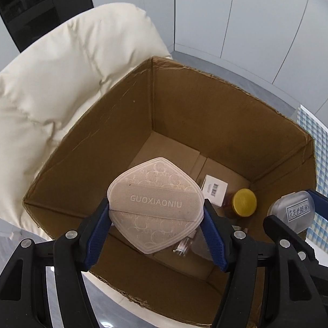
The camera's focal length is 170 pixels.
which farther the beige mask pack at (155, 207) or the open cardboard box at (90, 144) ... open cardboard box
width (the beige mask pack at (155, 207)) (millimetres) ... 62
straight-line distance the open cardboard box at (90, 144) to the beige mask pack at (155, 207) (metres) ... 0.15
